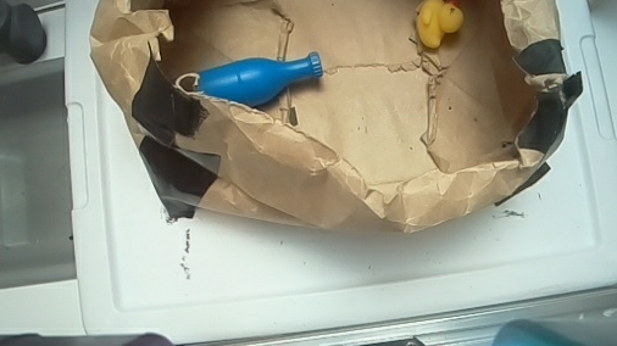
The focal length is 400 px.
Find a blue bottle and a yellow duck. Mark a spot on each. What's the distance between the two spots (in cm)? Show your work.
Blue bottle: pixel (251, 82), depth ~ 28.0 cm
Yellow duck: pixel (440, 18), depth ~ 28.2 cm
Difference across the image ~ 14.2 cm
Depth difference = 28.2 - 28.0 = 0.2 cm
Total distance = sqrt(difference across the image**2 + depth difference**2) = sqrt(14.2**2 + 0.2**2) = 14.2 cm
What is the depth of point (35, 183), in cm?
30.3
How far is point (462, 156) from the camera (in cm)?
29.5
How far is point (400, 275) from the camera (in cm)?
29.2
